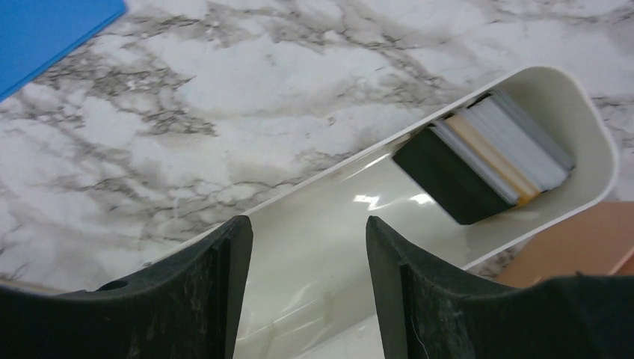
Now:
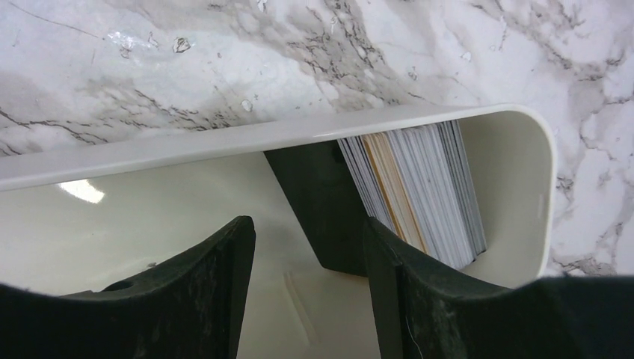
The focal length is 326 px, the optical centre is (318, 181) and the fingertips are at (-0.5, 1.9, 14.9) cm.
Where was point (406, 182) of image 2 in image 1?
[486, 137]
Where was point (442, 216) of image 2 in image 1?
[524, 152]
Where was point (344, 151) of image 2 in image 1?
[438, 133]
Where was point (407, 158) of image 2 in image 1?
[480, 123]
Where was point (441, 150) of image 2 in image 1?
[500, 111]
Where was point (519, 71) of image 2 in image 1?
[551, 43]
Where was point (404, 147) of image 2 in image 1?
[474, 118]
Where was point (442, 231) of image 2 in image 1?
[530, 161]
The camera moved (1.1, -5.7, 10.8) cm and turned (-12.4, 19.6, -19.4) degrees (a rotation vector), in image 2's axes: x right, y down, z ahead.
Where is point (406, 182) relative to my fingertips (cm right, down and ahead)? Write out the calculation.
Match in image 1: (486, 137)
Lens distortion: small
Corrected for the turn = (486, 137) rotated by (12.4, -19.6, 19.4) degrees = (382, 109)
Parallax in y = 109 − 182 = -73 px
Pixels from centre = 109 − 181 = -72 px
Depth = (focal length × move down − pixels from centre × move ahead) ÷ parallax = (326 × (-5.7) − (-72) × 10.8) ÷ (-73) = (-1858.2 − (-777.6)) ÷ (-73) = -1080.6 ÷ (-73) = 14.8 cm
Right of the camera = (x − centre x) × depth ÷ focal length = (406 − 318) × 14.8 ÷ 326 = 4.0 cm
Down from the camera = (y − centre y) × depth ÷ focal length = (182 − 181) × 14.8 ÷ 326 = 0.0 cm
From the fingertips = (right, down, depth) − fingertips = (4.0, 0.0, 14.8) − (-0.5, 1.9, 14.9) = (4.5, -1.9, -0.1) cm
Would closing now pinch that exact spot? maybe
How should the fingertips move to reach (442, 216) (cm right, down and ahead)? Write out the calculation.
Match in image 1: (524, 152)
Lens distortion: small
Corrected for the turn = (524, 152) rotated by (12.4, -19.6, 19.4) degrees = (405, 134)
Parallax in y = 134 − 216 = -82 px
Pixels from centre = 134 − 181 = -47 px
Depth = (focal length × move down − pixels from centre × move ahead) ÷ parallax = (326 × (-5.7) − (-47) × 10.8) ÷ (-82) = (-1858.2 − (-507.6)) ÷ (-82) = -1350.6 ÷ (-82) = 16.5 cm
Right of the camera = (x − centre x) × depth ÷ focal length = (442 − 318) × 16.5 ÷ 326 = 6.3 cm
Down from the camera = (y − centre y) × depth ÷ focal length = (216 − 181) × 16.5 ÷ 326 = 1.8 cm
From the fingertips = (right, down, depth) − fingertips = (6.3, 1.8, 16.5) − (-0.5, 1.9, 14.9) = (6.8, -0.1, 1.6) cm
Would closing now pinch that exact spot? no
